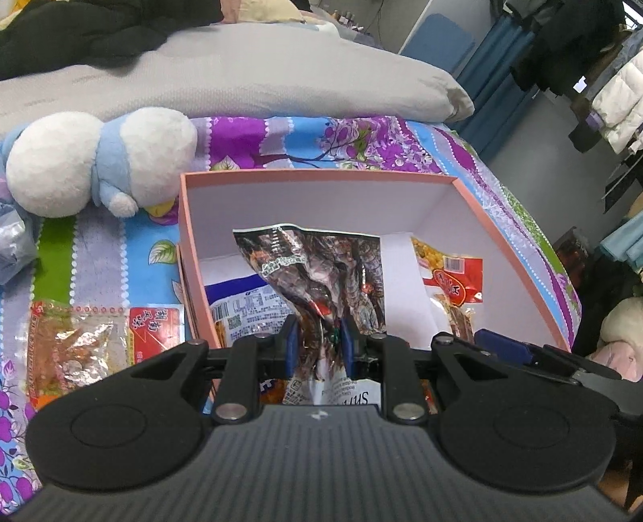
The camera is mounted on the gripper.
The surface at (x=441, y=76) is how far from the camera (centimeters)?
78.9 cm
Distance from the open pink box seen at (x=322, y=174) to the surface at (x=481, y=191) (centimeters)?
55.6 cm
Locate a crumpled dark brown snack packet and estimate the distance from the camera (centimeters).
(x=322, y=273), 15.3 cm
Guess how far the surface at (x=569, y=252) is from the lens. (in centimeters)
125.9 cm
